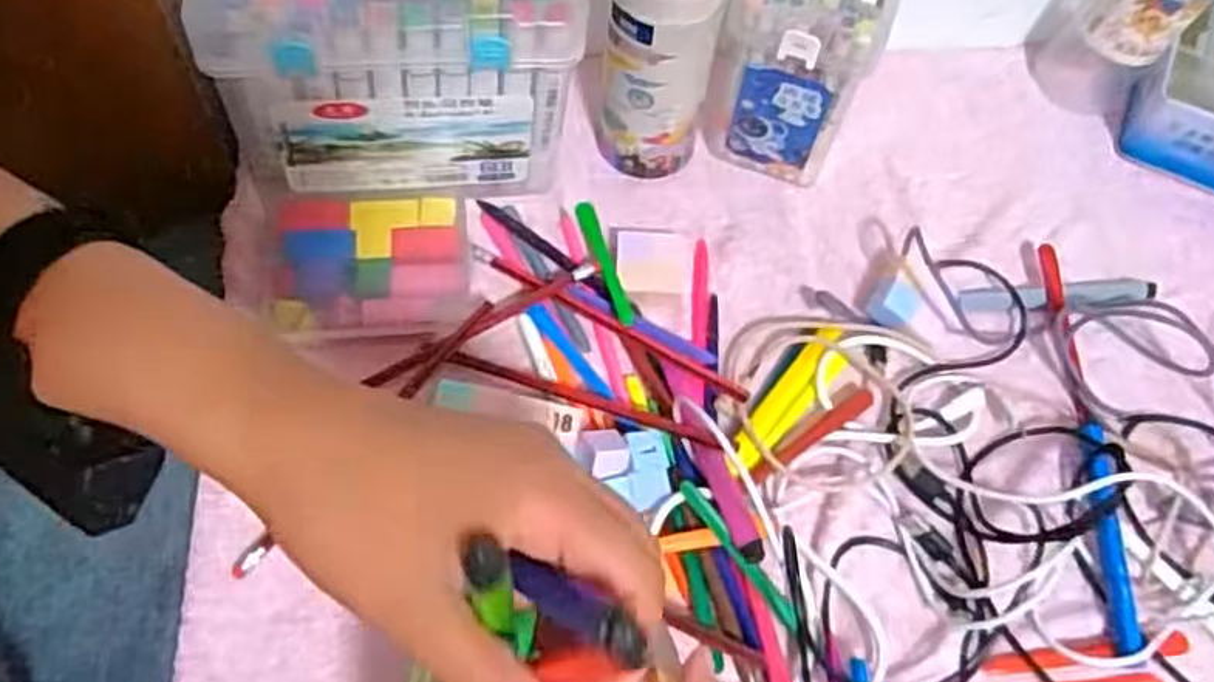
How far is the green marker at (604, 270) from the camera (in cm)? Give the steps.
Opposite edges: (579, 202), (630, 324)
Physical size parallel to the image plane ≈ 8.0 cm
Apparent size = sqrt((630 - 579)^2 + (324 - 202)^2) = 132 px
Focal length ≈ 980 px
Depth = focal length * physical size / apparent size = 980 * 8.0 / 132 = 59.4 cm
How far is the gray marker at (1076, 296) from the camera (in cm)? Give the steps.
Opposite edges: (952, 305), (1157, 295)
Physical size parallel to the image plane ≈ 12.5 cm
Apparent size = sqrt((1157 - 952)^2 + (305 - 295)^2) = 205 px
Depth = focal length * physical size / apparent size = 980 * 12.5 / 205 = 59.8 cm
